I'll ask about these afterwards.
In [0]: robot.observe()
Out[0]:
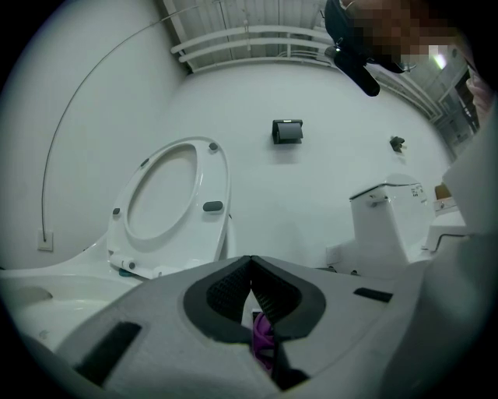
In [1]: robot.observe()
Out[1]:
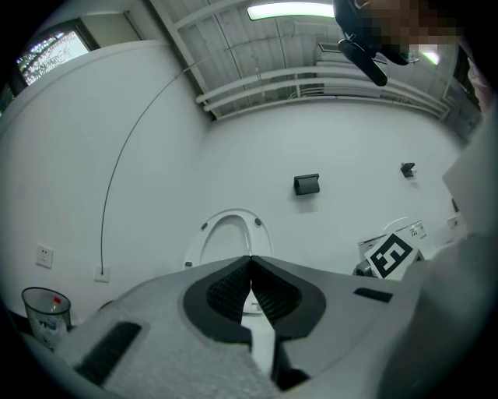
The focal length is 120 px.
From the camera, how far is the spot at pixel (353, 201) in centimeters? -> 69.5
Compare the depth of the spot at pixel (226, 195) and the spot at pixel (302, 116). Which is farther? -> spot at pixel (302, 116)
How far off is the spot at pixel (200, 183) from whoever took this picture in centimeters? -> 119.7
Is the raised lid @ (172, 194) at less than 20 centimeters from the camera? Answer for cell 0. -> No.
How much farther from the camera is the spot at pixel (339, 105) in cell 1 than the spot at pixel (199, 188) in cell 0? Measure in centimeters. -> 101.5
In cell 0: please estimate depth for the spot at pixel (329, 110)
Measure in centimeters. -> 73.8
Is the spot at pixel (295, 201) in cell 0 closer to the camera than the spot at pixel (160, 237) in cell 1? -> Yes.
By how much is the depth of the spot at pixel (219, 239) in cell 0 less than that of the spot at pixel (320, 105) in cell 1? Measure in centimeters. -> 114.8
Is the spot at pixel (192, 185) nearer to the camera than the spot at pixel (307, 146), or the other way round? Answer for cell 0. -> spot at pixel (192, 185)
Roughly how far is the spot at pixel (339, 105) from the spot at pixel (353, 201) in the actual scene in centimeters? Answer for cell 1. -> 166.1
